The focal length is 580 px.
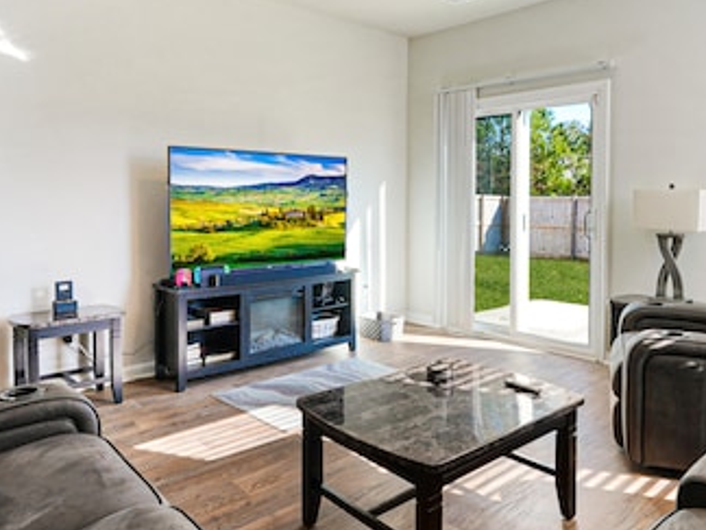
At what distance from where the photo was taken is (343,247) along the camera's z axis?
4.65 meters

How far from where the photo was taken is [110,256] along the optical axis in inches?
154

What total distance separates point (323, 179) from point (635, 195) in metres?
2.24

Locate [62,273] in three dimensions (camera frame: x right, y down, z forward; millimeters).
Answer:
(-1768, 29, 3725)

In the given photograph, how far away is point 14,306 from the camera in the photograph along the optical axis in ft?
11.7

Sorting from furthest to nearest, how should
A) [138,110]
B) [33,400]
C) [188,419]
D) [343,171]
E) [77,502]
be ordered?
[343,171] → [138,110] → [188,419] → [33,400] → [77,502]

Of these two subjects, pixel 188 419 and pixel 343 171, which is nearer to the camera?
pixel 188 419

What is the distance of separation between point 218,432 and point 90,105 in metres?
2.18

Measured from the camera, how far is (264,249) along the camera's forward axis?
4.20 m

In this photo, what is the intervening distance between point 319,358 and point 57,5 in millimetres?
2880

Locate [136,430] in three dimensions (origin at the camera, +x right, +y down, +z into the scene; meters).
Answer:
(-1.09, 0.83, 3.16)

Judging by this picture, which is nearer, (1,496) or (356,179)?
(1,496)

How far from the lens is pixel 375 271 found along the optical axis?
5328 mm

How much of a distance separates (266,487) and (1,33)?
9.53ft

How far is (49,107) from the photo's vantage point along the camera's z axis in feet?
11.7

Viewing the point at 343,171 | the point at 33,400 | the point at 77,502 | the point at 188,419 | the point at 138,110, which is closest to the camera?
the point at 77,502

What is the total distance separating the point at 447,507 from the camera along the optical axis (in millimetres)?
2324

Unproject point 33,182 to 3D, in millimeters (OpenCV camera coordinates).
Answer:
(-1879, -514, 3562)

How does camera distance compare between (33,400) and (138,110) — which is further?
(138,110)

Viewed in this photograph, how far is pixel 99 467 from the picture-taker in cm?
162

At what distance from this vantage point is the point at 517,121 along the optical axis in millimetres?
4580

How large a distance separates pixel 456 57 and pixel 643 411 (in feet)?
11.5

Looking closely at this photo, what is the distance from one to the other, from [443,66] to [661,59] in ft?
6.36
